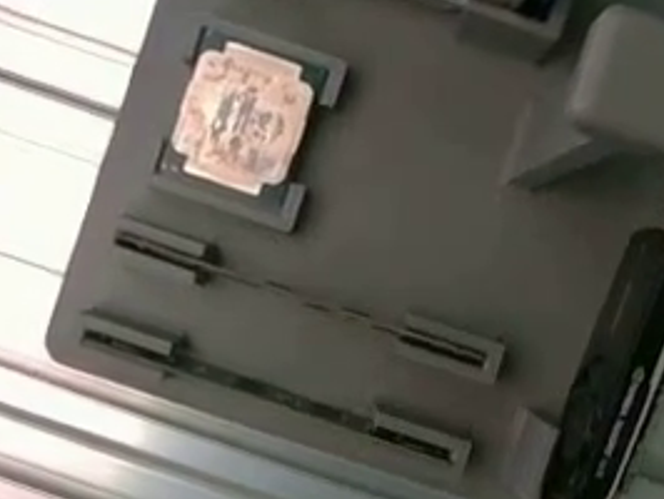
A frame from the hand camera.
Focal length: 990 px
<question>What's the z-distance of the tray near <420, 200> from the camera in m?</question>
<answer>0.363</answer>
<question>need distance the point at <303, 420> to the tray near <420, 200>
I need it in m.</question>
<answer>0.092</answer>
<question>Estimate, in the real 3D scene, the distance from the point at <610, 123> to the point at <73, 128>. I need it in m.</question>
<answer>0.220</answer>
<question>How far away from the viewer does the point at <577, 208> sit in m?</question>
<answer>0.361</answer>
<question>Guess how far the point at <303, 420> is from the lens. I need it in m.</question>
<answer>0.361</answer>
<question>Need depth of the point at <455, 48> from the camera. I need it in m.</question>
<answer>0.363</answer>
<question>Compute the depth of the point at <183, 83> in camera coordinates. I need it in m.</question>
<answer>0.364</answer>
